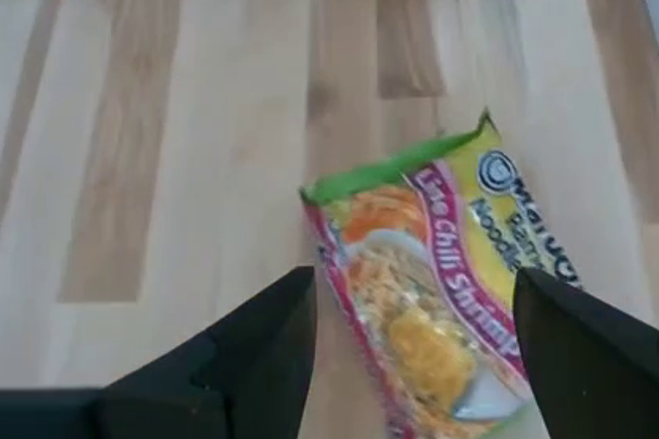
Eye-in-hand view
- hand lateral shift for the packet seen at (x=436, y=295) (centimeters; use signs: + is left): -1.7
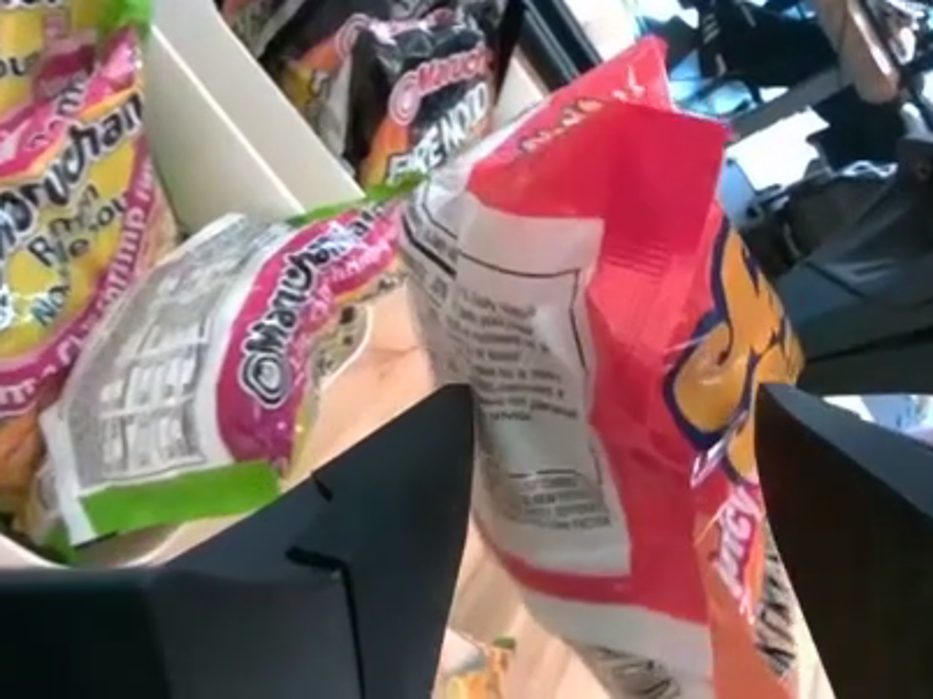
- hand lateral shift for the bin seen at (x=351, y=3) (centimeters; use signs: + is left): +9.3
